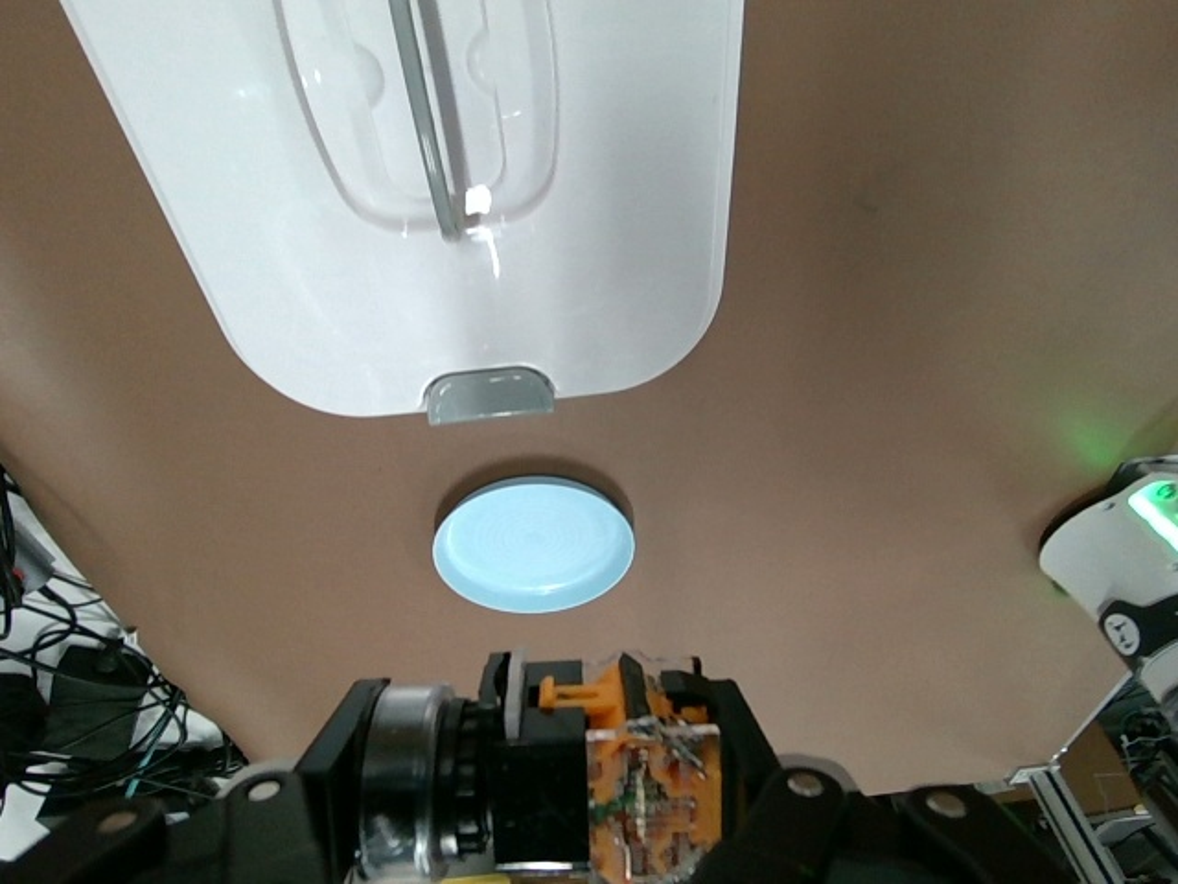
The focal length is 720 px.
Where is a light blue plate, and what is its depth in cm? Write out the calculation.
Location: (538, 544)
Edge pixels: (435, 545), (634, 545)
Size in pixels = 634 - 435 = 199 px
True size: about 18.3 cm
Distance from the camera = focal length * true size / size in pixels = 720 * 18.3 / 199 = 66.2 cm
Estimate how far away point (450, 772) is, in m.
0.125
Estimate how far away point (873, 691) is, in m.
0.933
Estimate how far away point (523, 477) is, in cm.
61.2
